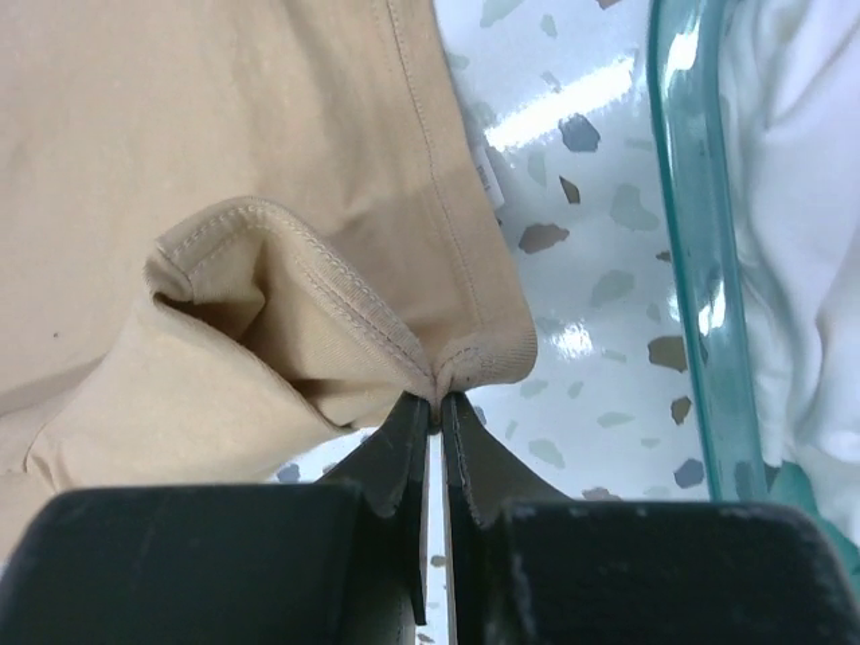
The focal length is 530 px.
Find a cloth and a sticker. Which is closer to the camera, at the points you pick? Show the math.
Cloth: at (789, 54), depth ≈ 13.5 cm
Sticker: at (479, 153), depth ≈ 22.0 cm
Comparison: 13.5 < 22.0
Closer: cloth
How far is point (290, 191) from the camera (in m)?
0.242
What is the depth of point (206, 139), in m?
0.254
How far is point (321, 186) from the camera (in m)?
0.235
